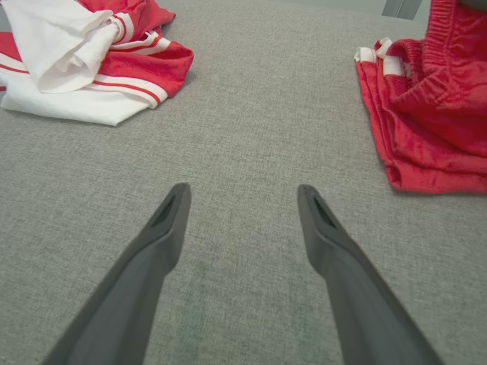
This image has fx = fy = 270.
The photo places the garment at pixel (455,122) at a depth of 6.2 in.
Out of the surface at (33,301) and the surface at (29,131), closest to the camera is the surface at (33,301).
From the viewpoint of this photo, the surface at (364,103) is 8.3 in away.
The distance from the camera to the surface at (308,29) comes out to 11.6 in.
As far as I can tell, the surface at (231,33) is 11.3 in from the camera.
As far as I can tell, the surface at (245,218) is 6.1 in from the camera.
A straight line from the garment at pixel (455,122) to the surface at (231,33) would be 8.9 in long.
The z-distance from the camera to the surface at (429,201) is 6.3 in.
